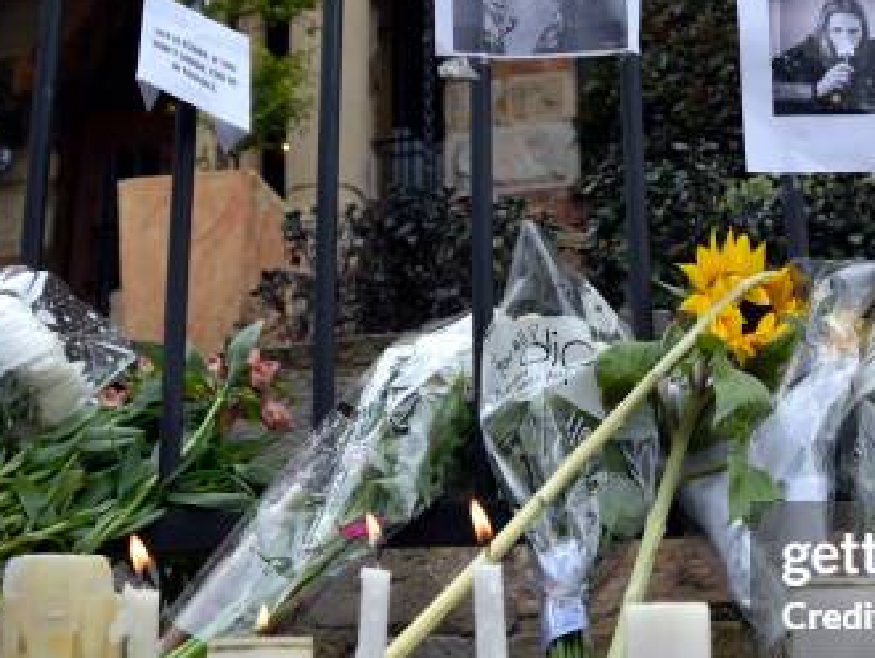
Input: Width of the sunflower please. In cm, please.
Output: 10 cm
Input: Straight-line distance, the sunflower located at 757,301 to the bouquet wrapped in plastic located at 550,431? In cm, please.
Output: 21 cm
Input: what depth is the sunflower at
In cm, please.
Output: 128 cm
